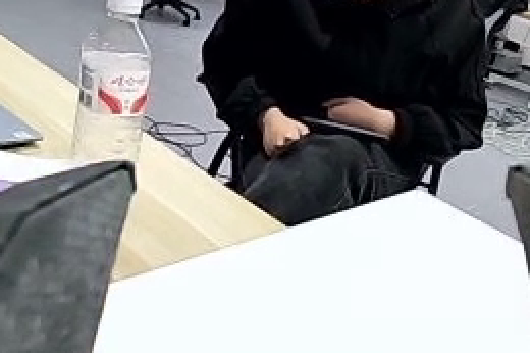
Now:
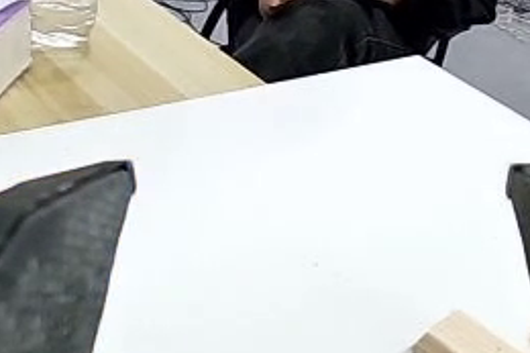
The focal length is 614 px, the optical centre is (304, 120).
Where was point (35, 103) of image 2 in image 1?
hidden
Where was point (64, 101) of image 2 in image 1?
hidden
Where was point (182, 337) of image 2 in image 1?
out of view
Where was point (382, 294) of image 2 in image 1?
out of view
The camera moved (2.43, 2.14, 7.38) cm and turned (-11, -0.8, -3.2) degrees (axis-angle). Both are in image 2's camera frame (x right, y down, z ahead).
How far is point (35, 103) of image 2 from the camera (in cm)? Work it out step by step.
Same point in image 1: hidden, so can't triangulate
Estimated depth ≈ 48.5 cm
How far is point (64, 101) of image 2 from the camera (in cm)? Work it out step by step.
Same point in image 1: hidden, so can't triangulate
Estimated depth ≈ 49.9 cm
